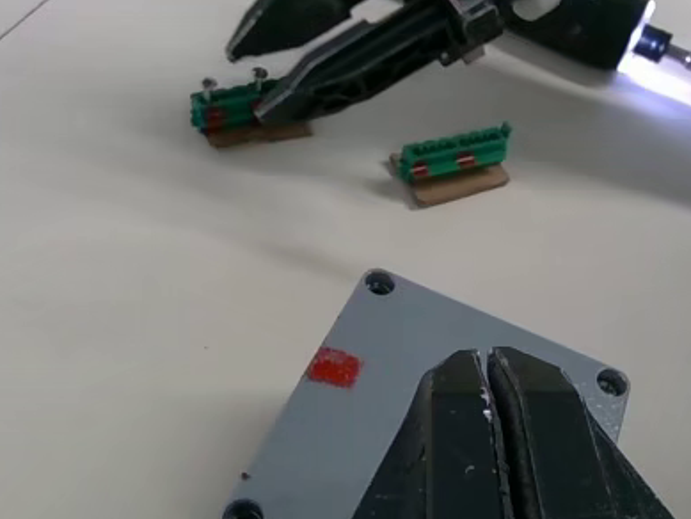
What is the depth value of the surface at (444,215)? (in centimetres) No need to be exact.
Looks like 25 cm.
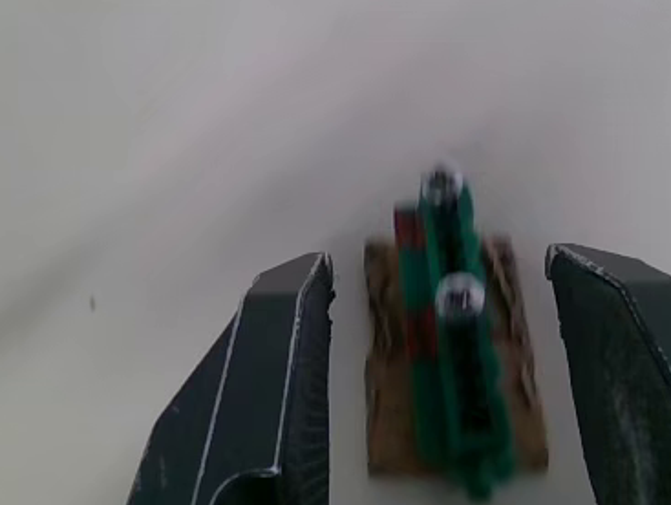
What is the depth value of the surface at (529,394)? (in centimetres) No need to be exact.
Looks like 11 cm.
